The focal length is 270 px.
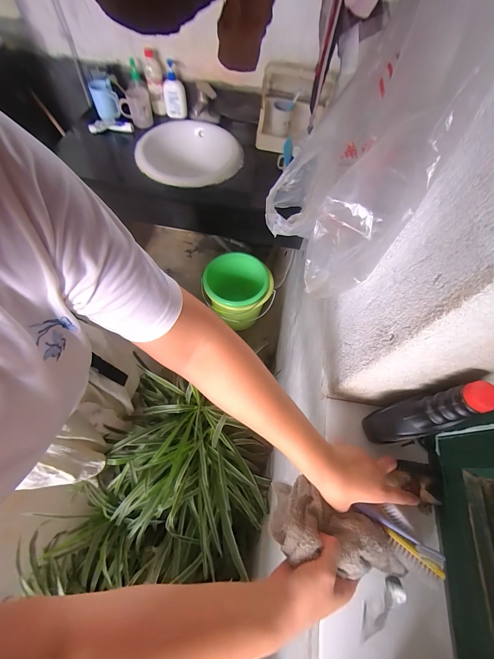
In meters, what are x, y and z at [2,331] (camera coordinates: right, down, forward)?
(-0.178, 0.002, 0.199)

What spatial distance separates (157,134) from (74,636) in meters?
1.429

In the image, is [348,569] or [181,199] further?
[181,199]

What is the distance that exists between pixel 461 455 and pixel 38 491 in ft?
4.469

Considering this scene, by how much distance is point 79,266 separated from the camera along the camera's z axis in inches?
8.15

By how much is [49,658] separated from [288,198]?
59.3 centimetres

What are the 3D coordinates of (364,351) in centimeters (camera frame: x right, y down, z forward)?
(15.8, 3.0, 36.6)

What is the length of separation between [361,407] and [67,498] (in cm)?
118.4

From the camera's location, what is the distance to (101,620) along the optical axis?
265 millimetres

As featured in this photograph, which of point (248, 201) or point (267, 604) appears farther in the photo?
point (248, 201)

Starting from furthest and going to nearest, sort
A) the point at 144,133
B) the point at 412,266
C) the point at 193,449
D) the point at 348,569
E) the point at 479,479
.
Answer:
the point at 144,133, the point at 193,449, the point at 479,479, the point at 348,569, the point at 412,266

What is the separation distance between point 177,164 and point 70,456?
1.147m

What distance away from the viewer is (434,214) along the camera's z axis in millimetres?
263

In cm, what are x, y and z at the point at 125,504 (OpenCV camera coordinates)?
(-36.7, 52.6, 82.4)

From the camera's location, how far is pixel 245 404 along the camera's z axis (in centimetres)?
31.9

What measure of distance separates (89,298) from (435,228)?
12.55 inches

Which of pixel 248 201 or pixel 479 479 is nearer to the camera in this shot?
pixel 479 479

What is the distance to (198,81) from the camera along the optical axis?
1127mm

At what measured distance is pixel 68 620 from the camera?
257 mm

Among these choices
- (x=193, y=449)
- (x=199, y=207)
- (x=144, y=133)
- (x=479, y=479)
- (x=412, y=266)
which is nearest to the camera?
(x=412, y=266)

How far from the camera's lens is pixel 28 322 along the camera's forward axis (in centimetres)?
23.2

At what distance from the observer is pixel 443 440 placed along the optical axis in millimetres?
433

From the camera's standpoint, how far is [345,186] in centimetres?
30.0
